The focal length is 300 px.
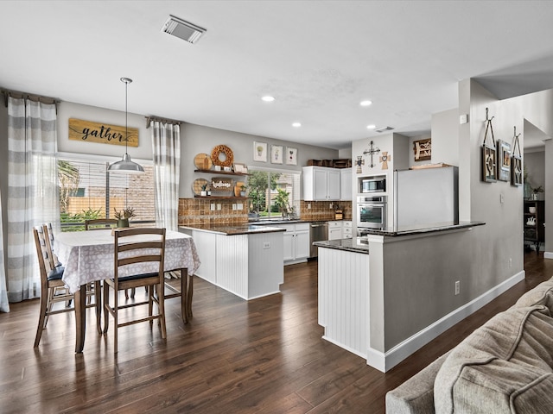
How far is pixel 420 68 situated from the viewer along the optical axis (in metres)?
3.11

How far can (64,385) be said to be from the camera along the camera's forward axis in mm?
2041

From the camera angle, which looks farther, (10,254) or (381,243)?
(10,254)

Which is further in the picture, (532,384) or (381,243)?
(381,243)

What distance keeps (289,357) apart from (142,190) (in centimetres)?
358

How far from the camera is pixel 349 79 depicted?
11.1 ft

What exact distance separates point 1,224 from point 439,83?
5.27m

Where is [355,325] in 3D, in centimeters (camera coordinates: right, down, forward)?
(64, 95, 244)

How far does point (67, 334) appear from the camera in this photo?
9.24 feet

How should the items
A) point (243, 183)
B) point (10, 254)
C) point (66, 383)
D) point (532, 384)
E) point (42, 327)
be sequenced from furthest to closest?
point (243, 183)
point (10, 254)
point (42, 327)
point (66, 383)
point (532, 384)

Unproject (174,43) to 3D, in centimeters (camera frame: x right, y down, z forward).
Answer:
(-87, -141, 261)

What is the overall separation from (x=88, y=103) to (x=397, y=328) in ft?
15.2

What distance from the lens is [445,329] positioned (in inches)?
111

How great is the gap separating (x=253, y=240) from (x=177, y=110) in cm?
227

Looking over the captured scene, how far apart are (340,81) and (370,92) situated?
57cm

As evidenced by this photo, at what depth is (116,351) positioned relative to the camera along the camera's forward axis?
8.05 feet

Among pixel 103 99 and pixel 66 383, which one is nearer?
pixel 66 383

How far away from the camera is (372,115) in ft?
15.6

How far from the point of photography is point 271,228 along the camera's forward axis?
4129 mm

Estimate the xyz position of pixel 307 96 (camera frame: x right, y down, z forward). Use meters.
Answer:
(0.39, -1.43, 3.90)

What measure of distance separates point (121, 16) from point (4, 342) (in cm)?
290

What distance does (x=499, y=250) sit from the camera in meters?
3.93

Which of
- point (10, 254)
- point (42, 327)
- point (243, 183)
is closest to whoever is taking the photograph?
point (42, 327)
